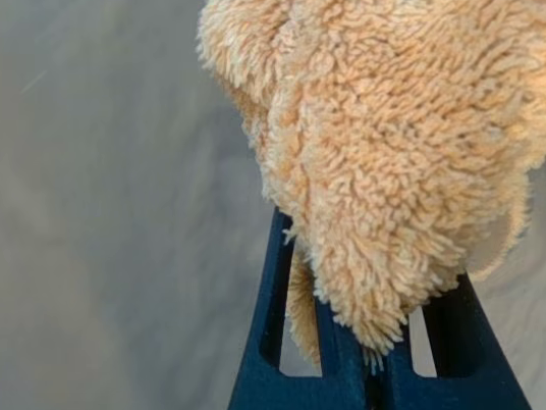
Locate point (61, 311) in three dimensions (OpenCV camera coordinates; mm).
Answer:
(-117, 58, 363)

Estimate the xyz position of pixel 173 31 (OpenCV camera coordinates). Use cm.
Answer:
(-4.2, -7.3, 27.2)

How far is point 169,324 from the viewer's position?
0.36 metres

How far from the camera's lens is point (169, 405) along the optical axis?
0.39 metres

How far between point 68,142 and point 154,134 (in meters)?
0.04

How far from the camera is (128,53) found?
279 millimetres

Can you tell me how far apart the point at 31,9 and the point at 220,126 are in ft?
0.30

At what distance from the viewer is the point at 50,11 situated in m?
0.27

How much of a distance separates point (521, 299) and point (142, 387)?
0.721 feet

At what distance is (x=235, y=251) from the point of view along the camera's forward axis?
1.076ft

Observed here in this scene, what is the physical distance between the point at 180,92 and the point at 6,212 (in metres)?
0.12

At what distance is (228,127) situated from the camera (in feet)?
0.96

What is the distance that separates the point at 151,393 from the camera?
1.278ft

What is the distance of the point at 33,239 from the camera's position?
340mm

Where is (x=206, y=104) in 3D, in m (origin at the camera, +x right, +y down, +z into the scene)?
(-0.030, -0.044, 0.287)

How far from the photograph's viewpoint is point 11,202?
1.078 feet

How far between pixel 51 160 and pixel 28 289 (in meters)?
0.09
